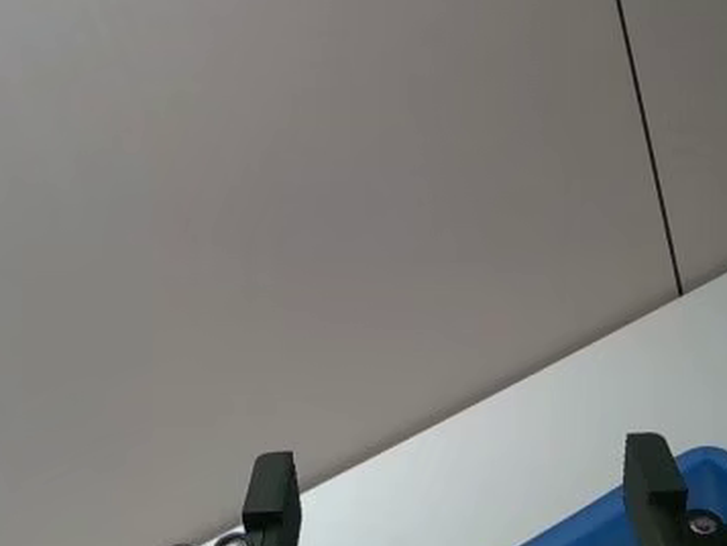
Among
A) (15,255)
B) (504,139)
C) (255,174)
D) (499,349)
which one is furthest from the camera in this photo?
(499,349)

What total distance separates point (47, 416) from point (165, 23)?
25.5cm

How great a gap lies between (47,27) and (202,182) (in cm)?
12.8

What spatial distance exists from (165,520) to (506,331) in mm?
276

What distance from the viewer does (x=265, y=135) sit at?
1.713 ft

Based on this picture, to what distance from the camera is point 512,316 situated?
2.030ft

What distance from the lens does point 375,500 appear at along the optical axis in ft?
1.86

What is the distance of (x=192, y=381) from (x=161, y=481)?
0.07m

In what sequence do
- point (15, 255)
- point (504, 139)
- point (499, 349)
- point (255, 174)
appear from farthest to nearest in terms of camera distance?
point (499, 349), point (504, 139), point (255, 174), point (15, 255)

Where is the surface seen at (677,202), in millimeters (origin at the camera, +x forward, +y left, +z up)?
(645, -259, 58)

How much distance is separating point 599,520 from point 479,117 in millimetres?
301

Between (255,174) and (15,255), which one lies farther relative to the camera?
(255,174)

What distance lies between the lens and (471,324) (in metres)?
0.61

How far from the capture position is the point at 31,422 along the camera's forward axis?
0.52 metres

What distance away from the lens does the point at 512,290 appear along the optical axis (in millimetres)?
613

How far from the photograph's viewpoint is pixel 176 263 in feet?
1.72

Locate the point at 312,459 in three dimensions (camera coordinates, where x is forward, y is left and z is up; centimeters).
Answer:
(59.2, 3.5, -13.2)

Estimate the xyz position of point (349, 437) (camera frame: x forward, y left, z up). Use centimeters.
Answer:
(59.8, 0.9, -11.8)

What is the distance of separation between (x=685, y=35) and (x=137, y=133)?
0.42 meters

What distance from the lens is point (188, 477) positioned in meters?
0.56

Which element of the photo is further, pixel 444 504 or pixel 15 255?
pixel 444 504

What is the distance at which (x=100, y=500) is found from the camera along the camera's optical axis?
548 mm

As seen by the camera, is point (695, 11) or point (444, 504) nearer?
point (444, 504)
